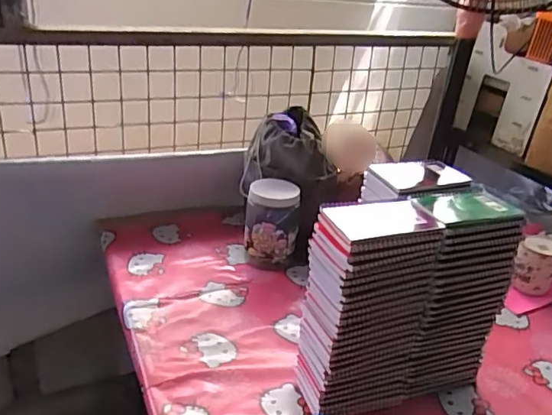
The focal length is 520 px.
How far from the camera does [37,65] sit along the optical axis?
36.96 inches

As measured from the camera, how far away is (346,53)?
124.4 cm

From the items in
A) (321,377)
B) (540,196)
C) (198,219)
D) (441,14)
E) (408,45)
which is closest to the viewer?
(321,377)

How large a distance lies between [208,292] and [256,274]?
110 mm

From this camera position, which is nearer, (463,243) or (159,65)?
(463,243)

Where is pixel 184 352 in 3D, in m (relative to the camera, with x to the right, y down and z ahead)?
(-0.140, 0.222, 0.800)

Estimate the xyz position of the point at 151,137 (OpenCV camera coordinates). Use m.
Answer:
(-0.259, -0.145, 1.097)

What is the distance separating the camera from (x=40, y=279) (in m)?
1.06

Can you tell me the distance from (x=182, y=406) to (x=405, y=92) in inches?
39.42

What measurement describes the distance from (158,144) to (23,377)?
556 millimetres

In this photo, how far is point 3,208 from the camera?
1008 millimetres

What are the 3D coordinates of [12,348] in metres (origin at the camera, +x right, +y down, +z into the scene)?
(-0.545, 0.292, 1.081)

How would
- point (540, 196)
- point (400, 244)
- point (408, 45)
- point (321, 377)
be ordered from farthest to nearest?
point (540, 196), point (408, 45), point (321, 377), point (400, 244)

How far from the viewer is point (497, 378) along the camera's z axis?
79.9 centimetres

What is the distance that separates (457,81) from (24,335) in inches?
42.56

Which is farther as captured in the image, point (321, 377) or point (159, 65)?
point (159, 65)

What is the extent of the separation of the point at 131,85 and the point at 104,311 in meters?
0.49

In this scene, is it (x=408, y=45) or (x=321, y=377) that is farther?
(x=408, y=45)

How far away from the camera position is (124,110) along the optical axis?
1.05m

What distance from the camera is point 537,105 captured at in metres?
1.20

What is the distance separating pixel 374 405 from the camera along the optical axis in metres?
0.72

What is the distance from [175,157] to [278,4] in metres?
1.70

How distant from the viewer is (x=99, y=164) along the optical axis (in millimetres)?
1048
